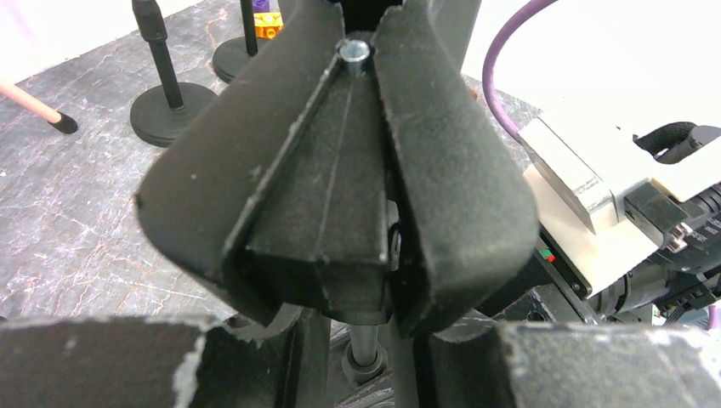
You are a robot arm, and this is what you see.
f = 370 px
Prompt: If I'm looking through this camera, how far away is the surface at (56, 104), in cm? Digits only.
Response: 44.8

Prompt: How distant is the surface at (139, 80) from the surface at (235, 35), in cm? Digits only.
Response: 17.3

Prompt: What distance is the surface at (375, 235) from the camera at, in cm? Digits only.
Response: 4.8

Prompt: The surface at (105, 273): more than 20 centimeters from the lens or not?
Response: yes

